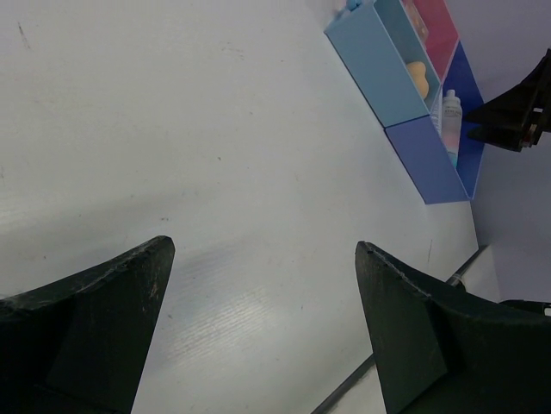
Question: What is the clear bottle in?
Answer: The clear bottle is in the dark blue bin.

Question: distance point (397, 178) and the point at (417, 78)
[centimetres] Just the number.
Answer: 14.6

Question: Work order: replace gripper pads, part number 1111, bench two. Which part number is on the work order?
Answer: The part number is 1111.

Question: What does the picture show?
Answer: A mostly bare white tabletop is seen between black gripper fingers, with colourful bins holding a few items at the upper right and another black gripper beside them.

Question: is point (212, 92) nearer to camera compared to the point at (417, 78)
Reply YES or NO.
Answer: YES

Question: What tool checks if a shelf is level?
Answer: A spirit level

